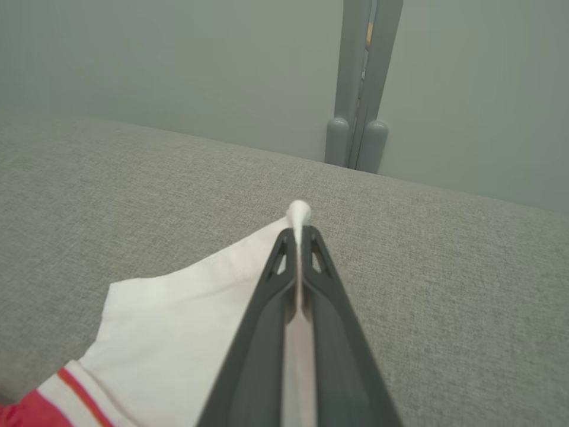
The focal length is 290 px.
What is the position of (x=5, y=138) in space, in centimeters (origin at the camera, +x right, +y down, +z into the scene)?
(-27.7, -7.5, 28.2)

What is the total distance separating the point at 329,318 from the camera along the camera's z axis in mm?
69

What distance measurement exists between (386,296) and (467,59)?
388mm

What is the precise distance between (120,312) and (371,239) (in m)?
0.152

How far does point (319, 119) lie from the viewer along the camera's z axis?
0.521 m

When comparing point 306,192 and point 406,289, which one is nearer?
point 406,289

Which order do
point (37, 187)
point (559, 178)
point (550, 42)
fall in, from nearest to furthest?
1. point (37, 187)
2. point (550, 42)
3. point (559, 178)

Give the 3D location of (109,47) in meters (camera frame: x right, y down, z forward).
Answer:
(-0.325, -0.309, 0.535)

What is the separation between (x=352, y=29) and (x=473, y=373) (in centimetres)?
42.8

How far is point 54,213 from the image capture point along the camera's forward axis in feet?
0.674

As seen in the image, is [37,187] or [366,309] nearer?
[366,309]

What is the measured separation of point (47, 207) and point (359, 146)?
1.534ft

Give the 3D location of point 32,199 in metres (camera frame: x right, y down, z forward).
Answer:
(-0.189, -0.010, 0.216)

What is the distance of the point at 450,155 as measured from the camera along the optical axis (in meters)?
0.492

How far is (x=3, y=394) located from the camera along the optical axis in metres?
0.130

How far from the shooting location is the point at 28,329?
150 millimetres

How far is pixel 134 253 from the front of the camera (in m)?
0.180

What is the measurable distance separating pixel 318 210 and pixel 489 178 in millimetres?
444

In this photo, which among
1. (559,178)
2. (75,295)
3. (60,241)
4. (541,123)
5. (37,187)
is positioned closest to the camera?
(75,295)

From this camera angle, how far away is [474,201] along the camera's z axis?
0.712ft

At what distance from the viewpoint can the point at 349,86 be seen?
462 mm

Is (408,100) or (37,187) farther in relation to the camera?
(408,100)

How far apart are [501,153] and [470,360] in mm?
449
